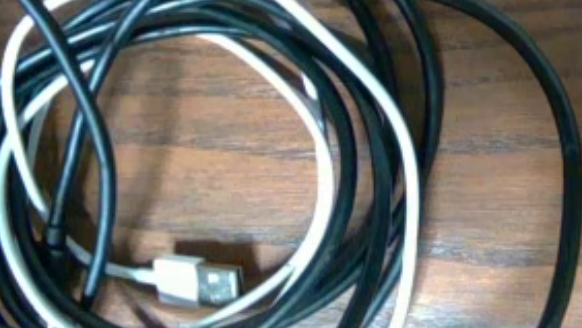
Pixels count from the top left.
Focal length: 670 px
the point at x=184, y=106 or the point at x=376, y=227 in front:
point at x=376, y=227
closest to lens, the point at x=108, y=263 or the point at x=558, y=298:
point at x=558, y=298
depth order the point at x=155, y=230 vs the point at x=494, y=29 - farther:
point at x=155, y=230
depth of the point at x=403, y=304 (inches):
6.7
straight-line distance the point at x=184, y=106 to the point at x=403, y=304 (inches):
3.3
